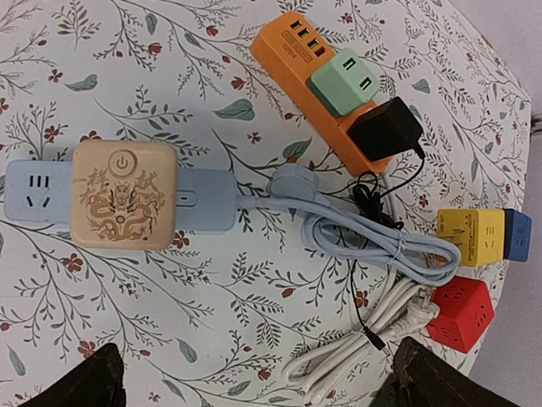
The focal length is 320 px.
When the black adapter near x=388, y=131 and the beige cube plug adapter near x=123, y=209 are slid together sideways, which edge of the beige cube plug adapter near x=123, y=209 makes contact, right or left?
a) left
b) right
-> b
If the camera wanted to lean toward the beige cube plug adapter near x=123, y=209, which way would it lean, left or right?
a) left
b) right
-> a
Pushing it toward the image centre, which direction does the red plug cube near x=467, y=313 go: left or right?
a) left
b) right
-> a
